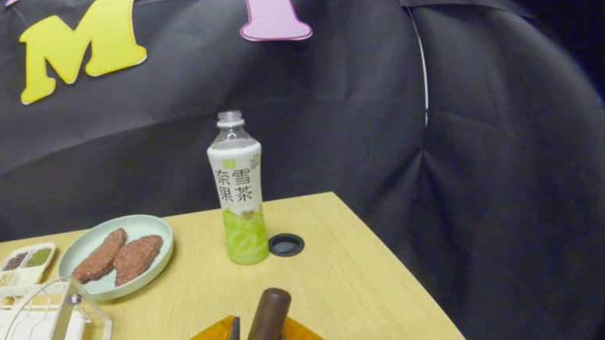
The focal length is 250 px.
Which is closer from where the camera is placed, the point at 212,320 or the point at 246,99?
the point at 212,320

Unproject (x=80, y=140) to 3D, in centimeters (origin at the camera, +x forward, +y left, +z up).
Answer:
(38.5, 45.7, 10.7)

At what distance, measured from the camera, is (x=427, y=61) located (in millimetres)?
587

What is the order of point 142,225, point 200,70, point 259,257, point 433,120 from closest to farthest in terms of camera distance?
point 259,257 → point 142,225 → point 200,70 → point 433,120

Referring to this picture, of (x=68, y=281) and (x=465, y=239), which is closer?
(x=68, y=281)

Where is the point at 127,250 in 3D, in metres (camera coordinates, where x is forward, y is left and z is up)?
(0.283, 0.251, -0.123)

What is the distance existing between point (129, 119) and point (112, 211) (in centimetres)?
24.8

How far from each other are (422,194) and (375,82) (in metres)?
0.38

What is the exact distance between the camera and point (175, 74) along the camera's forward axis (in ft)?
1.44

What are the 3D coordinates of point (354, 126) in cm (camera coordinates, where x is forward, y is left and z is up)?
(60.0, -12.7, 12.3)

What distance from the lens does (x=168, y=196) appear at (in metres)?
0.50

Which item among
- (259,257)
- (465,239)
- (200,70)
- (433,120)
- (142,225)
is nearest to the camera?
(259,257)

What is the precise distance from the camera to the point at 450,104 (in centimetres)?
55.8

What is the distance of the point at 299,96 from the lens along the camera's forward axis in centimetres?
54.4

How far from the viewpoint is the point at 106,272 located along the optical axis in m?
0.24

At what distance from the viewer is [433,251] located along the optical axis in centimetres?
63.8

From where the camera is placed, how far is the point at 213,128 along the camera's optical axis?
0.50 meters

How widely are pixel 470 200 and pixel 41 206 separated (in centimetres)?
106.5

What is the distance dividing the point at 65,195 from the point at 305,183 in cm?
58.3

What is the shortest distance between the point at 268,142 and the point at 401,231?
514 millimetres

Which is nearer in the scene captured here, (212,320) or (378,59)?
(212,320)

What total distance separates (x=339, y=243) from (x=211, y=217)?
9.01 inches

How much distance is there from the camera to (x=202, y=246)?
1.089ft
